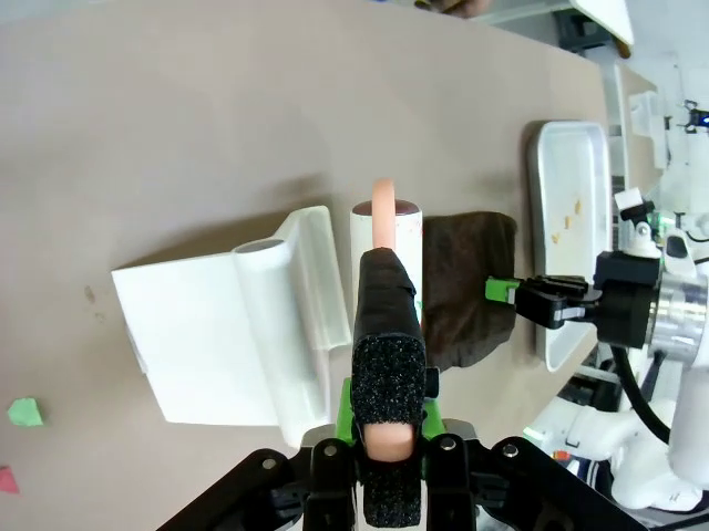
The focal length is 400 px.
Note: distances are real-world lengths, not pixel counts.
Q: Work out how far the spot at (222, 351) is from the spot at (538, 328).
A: 460 mm
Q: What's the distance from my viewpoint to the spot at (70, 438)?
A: 190 mm, roughly.
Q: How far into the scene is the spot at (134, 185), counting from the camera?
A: That's 203 mm.
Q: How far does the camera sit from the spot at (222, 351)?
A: Its depth is about 204 mm.
